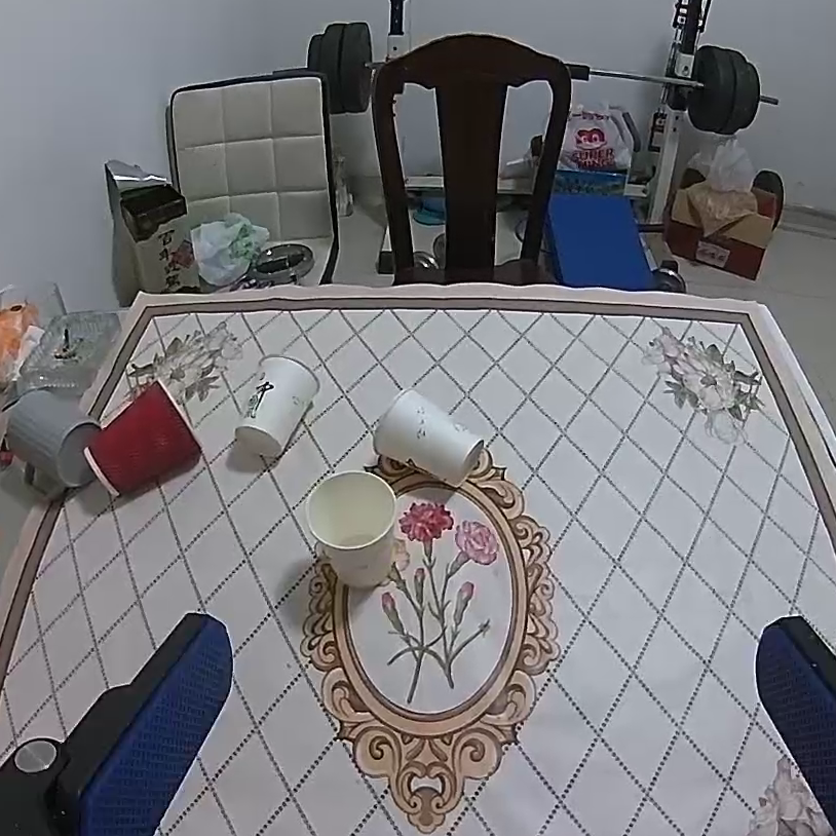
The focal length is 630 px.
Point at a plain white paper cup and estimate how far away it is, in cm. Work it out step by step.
Position in the image: (420, 433)
Edges: (385, 414), (469, 474)
Size in the image = √((469 − 385)² + (474 − 414)²) = 103 px
Actual size ≈ 9.5 cm
Depth = focal length × actual size / size in the image = 630 × 9.5 / 103 = 58.1 cm
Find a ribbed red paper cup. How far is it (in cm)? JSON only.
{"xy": [146, 443], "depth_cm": 55.4}
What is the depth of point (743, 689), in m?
0.478
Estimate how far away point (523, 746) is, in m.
0.445
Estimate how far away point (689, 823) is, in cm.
40.2
